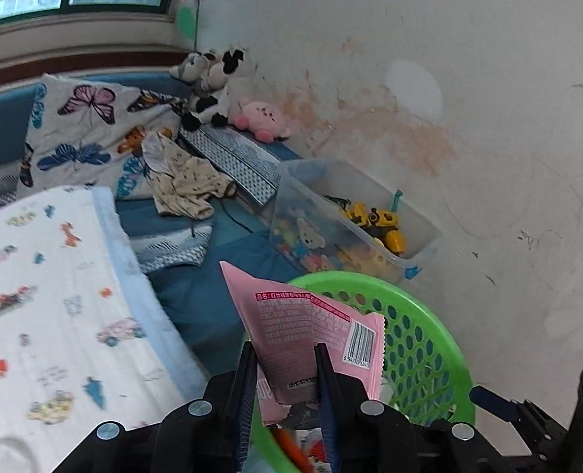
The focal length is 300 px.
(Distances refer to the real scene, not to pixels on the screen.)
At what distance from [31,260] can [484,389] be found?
0.52m

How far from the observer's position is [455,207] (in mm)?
786

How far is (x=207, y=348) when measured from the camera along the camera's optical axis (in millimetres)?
578

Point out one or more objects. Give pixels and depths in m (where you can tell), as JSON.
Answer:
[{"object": "cartoon-print quilt", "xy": [12, 309]}, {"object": "pink snack wrapper", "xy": [308, 329], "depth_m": 0.131}, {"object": "green basket", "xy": [425, 334], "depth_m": 0.345}]

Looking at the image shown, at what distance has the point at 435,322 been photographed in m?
0.34

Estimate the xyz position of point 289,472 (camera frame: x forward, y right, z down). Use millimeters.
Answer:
(175, 0, 173)

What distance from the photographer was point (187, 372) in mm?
243

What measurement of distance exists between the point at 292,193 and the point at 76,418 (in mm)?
706

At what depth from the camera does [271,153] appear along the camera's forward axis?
994 millimetres

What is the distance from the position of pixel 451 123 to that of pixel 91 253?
2.878 ft

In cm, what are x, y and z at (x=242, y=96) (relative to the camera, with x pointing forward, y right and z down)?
(108.4, -18.2, -55.0)

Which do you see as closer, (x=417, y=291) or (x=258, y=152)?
(x=417, y=291)

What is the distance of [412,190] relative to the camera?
869 mm

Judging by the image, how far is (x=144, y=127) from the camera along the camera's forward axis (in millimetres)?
952

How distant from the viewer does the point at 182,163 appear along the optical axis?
97.9 centimetres

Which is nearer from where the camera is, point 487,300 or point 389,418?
point 389,418

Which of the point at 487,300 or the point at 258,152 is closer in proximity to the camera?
the point at 487,300

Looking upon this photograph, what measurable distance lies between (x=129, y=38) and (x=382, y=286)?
6.155 ft
